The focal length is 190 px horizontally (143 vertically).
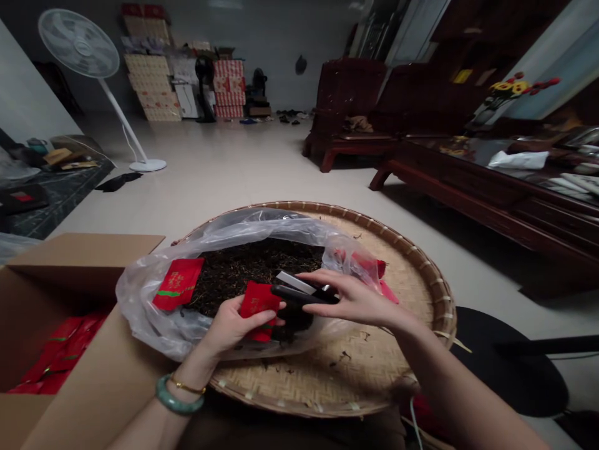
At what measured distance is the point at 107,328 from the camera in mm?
328

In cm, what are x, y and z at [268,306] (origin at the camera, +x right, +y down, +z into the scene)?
(-4.7, 16.3, 29.0)

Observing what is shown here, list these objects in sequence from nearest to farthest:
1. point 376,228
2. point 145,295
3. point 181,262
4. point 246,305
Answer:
point 246,305 < point 145,295 < point 181,262 < point 376,228

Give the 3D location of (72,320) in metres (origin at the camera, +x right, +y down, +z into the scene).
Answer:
(-0.822, 0.463, 0.575)

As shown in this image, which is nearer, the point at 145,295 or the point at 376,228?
the point at 145,295

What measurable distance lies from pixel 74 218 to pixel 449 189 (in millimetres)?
2508

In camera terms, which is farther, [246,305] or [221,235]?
[221,235]

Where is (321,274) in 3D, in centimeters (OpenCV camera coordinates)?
(3.1, 9.7, 29.9)

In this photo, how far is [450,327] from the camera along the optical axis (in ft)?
1.384

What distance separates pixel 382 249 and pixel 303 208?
0.316 metres

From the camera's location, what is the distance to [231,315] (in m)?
0.275

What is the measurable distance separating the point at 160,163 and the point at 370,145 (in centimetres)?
207.5

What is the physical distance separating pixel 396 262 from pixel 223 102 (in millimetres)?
4723

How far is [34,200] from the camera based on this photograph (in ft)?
2.970

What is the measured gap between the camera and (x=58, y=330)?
535 mm

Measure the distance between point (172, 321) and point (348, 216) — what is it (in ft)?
2.117

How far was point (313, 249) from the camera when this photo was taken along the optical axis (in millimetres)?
483

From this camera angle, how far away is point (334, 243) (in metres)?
0.493

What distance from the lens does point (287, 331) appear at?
1.174 ft

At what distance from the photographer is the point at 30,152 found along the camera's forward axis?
1.153 m

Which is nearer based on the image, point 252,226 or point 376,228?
point 252,226

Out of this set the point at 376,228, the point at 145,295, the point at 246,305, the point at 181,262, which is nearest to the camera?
the point at 246,305

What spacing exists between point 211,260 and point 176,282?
0.297 feet
